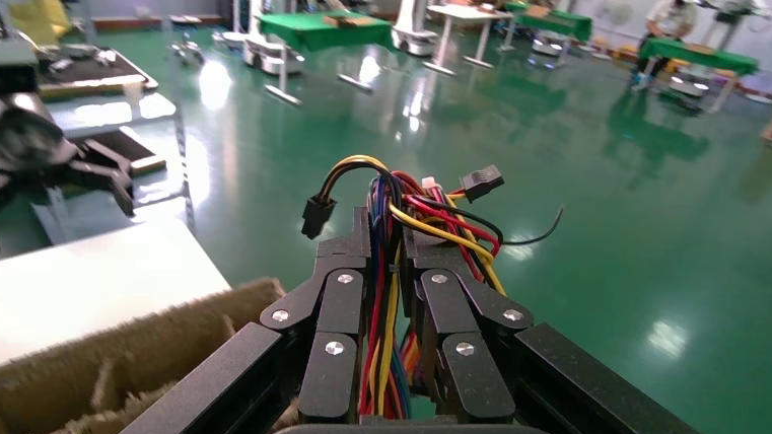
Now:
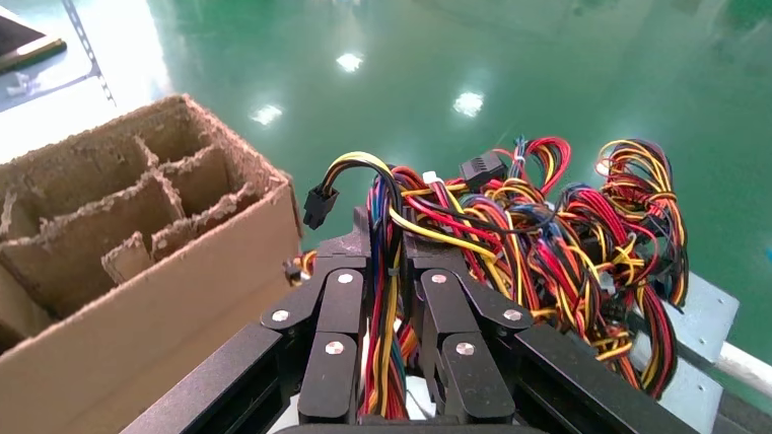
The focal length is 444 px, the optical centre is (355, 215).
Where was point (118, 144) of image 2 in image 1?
[208, 319]
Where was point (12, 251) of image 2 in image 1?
[98, 428]
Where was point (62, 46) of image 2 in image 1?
[163, 166]
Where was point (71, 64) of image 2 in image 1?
[166, 183]
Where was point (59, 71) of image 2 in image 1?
[155, 187]
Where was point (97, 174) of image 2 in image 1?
[183, 344]
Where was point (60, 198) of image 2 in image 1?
[145, 362]
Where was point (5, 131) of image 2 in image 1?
[102, 252]
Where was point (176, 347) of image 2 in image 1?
out of view
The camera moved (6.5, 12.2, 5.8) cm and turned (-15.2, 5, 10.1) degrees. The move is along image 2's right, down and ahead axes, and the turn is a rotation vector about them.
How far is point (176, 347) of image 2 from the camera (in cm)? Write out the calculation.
In image 1: out of view, so can't triangulate
Depth by eye ~ 53.4 cm
